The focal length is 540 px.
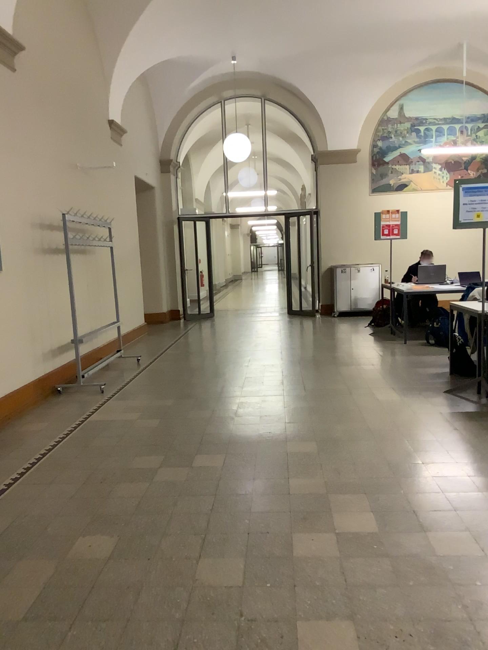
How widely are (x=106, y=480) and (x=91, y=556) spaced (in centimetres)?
82

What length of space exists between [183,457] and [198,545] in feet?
3.59

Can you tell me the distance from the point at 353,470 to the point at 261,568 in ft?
3.67

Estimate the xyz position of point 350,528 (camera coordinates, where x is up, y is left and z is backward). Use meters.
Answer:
(-0.97, -0.50, -2.49)

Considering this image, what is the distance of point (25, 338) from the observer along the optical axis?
4.83m

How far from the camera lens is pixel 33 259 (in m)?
4.96

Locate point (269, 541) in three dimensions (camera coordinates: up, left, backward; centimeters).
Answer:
(-100, -12, -241)

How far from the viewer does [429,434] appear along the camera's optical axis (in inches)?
145

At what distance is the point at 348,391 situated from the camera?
4824mm

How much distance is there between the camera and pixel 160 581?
7.04 ft

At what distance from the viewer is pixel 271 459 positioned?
3.37 m

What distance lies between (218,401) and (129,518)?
2.06 m

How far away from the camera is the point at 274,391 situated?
16.1 feet

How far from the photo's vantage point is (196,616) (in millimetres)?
1932

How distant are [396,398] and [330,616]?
9.29 ft

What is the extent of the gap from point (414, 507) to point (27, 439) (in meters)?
2.74

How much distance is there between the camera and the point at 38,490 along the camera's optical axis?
3.05 metres

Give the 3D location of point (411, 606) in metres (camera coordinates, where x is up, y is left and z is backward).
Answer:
(-1.04, -0.61, -1.94)
